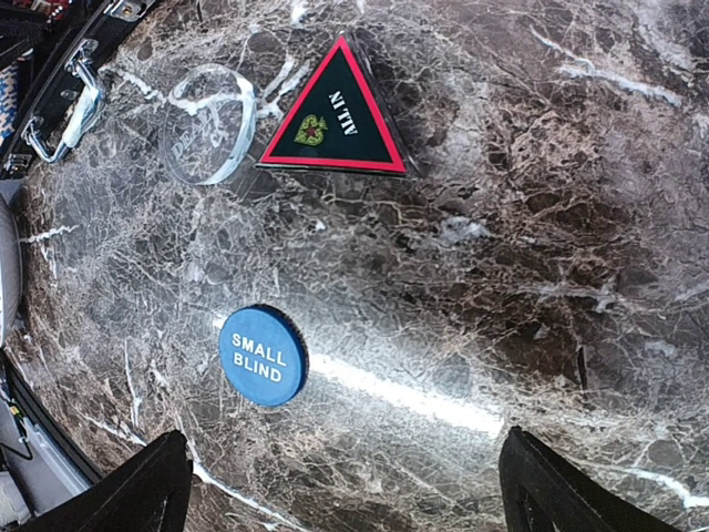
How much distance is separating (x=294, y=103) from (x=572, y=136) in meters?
0.110

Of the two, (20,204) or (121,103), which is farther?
(20,204)

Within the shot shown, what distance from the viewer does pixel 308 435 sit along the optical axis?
0.167 meters

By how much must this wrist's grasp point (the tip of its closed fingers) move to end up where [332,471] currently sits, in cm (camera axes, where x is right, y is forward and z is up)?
(-0.6, 7.1, -4.6)

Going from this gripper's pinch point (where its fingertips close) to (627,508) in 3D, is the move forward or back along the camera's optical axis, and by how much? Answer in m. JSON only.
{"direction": "back", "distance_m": 0.045}

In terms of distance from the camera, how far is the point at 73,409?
0.290 meters

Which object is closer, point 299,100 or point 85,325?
point 299,100

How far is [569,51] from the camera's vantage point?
0.103 meters

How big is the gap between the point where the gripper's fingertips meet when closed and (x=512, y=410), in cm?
7.1

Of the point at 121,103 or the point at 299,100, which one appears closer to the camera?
the point at 299,100

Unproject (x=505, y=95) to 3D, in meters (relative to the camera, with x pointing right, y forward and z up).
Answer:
(0.056, 0.116, 0.060)

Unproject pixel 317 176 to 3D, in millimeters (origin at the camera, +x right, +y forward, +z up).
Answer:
(-11, 150, 36)

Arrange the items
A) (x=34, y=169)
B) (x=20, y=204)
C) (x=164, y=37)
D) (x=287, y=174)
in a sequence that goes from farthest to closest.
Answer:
(x=20, y=204) → (x=34, y=169) → (x=164, y=37) → (x=287, y=174)

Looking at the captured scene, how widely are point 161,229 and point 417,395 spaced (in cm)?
15.7

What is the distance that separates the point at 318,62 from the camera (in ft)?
0.470

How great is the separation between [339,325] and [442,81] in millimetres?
103

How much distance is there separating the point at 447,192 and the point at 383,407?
0.089 metres

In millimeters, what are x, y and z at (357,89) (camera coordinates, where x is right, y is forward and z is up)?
(5, 128, 64)

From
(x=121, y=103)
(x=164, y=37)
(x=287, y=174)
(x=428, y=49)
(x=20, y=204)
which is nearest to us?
(x=428, y=49)

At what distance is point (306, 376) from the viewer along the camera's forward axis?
163 mm

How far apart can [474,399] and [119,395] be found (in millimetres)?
247

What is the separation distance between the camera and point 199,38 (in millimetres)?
169

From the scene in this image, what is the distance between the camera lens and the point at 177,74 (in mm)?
178

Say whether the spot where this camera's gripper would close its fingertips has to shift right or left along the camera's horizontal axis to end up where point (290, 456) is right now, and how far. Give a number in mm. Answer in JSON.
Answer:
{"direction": "left", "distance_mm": 27}

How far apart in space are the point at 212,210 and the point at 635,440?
0.212 m

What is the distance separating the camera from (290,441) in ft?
0.566

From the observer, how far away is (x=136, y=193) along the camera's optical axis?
20.1 centimetres
